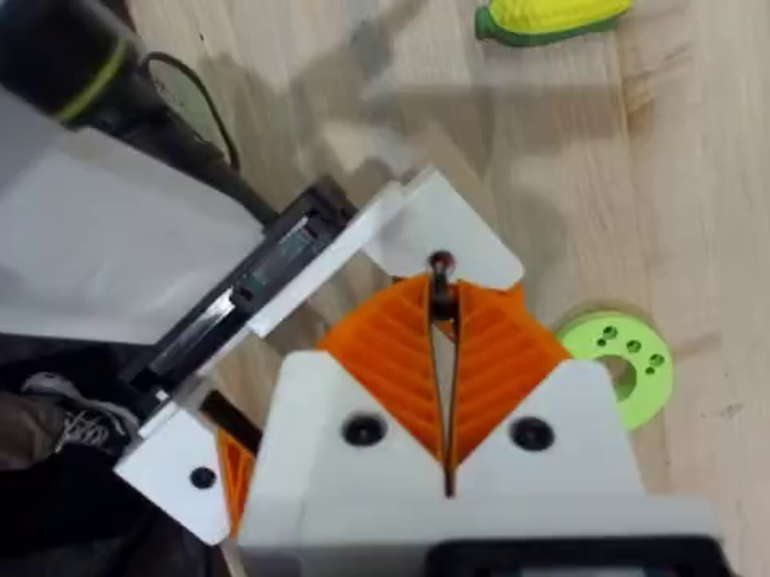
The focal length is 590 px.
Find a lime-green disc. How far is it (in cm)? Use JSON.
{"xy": [603, 335], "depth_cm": 39.5}
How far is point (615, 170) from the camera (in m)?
0.38
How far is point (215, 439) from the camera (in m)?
0.23
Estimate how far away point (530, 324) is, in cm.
17.5
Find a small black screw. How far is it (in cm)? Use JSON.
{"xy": [204, 478], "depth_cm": 23.3}
